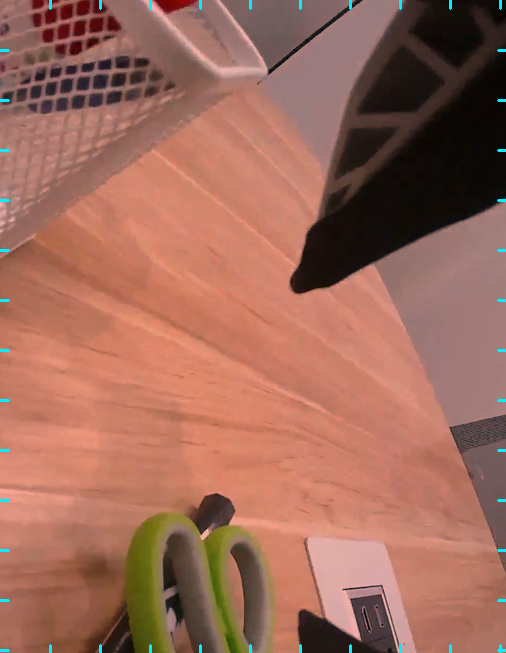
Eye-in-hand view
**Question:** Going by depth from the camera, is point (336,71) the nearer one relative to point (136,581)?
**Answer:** no

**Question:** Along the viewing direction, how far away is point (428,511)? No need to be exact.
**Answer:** Point (428,511) lies at roughly 50 centimeters from the camera.

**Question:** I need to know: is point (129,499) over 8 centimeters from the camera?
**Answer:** yes

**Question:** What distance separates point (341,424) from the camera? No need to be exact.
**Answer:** By my estimate, point (341,424) is 41 centimeters from the camera.

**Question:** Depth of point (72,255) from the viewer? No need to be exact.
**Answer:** The camera sees point (72,255) at a depth of 23 centimeters.

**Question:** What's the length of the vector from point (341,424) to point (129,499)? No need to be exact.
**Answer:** Point (341,424) and point (129,499) are 26 centimeters apart.

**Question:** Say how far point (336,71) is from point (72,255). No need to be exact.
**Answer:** The estimated distance from point (72,255) to point (336,71) is 212 centimeters.

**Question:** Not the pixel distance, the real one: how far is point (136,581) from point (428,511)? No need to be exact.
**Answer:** From point (136,581) to point (428,511) it is 44 centimeters.

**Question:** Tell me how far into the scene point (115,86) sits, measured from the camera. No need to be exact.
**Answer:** The range from the camera to point (115,86) is 12 centimeters.

